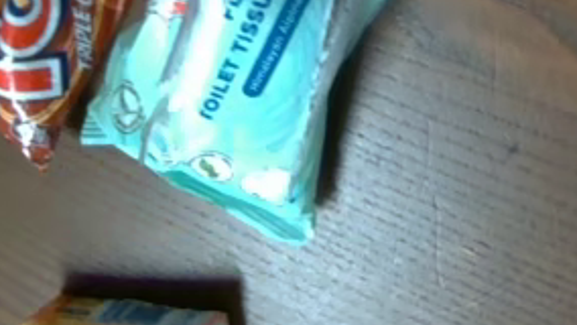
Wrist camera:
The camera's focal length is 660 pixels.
How far is the spot at pixel (39, 88) from where the picture was taken? In cm, please. Answer in a sentence. The spot at pixel (39, 88) is at a depth of 19.8 centimeters.
The spot at pixel (376, 21) or the spot at pixel (240, 61), farther from camera? Answer in a sentence. Of the two, the spot at pixel (376, 21) and the spot at pixel (240, 61), the farther is the spot at pixel (376, 21).
Work out how far the spot at pixel (553, 279) is from the camera's viewpoint. In cm, please. Answer in a sentence. In this image, the depth of the spot at pixel (553, 279) is roughly 19.6 centimeters.
Length of the straight line joining the spot at pixel (122, 145) and the spot at pixel (376, 21)? In cm, please. Answer in a sentence. The segment joining the spot at pixel (122, 145) and the spot at pixel (376, 21) has a length of 7.8 centimeters.
Check: the spot at pixel (250, 157) nearer than 6.8 centimeters to camera? Answer yes or no. No
Tell me if the spot at pixel (122, 145) is beyond 10 centimeters from the camera. Answer yes or no. Yes
